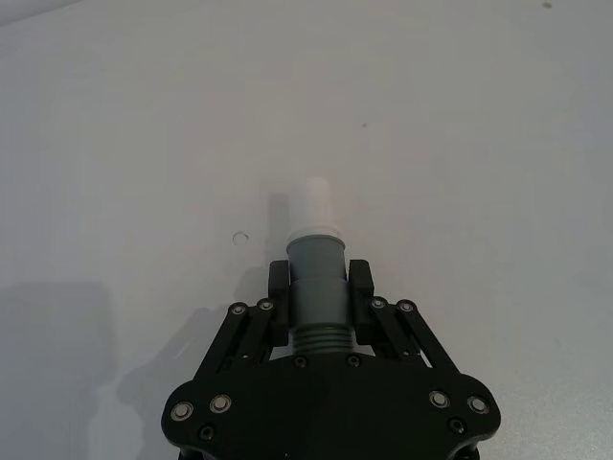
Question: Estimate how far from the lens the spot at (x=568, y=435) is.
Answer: I'd say 140 millimetres.

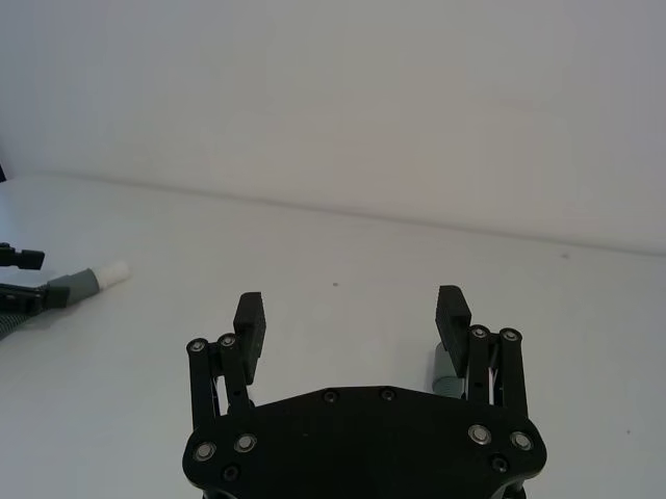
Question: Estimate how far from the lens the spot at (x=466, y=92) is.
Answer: I'd say 416 millimetres.

